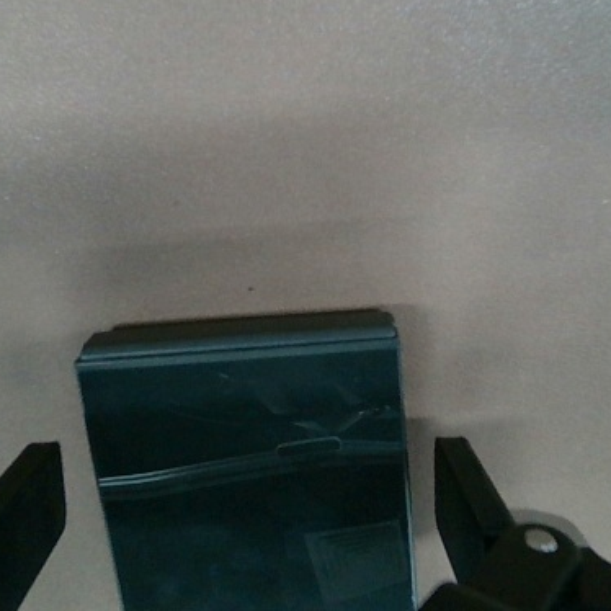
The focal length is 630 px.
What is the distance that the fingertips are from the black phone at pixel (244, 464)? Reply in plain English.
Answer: The black phone at pixel (244, 464) lies roughly 26 mm from the fingertips.
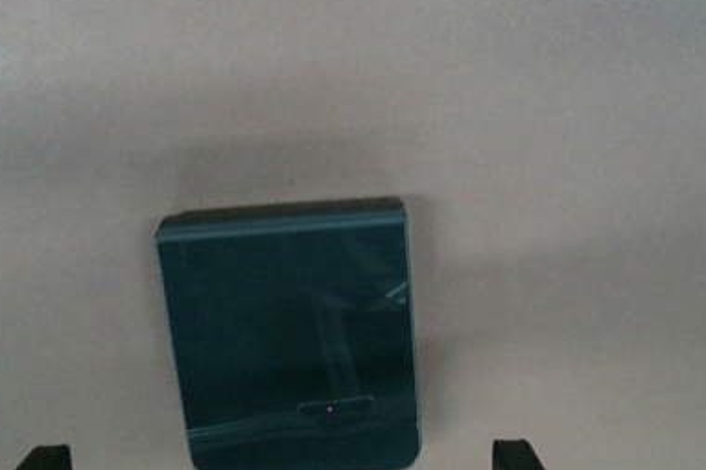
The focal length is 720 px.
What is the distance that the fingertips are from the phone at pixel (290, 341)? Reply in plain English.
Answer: The phone at pixel (290, 341) lies roughly 45 mm from the fingertips.
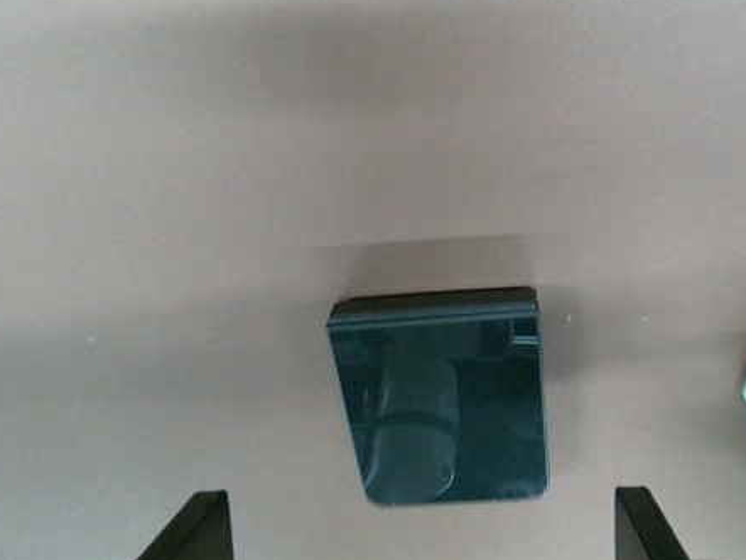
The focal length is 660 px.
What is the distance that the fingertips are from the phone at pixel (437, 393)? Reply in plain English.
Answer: The phone at pixel (437, 393) lies roughly 70 mm from the fingertips.
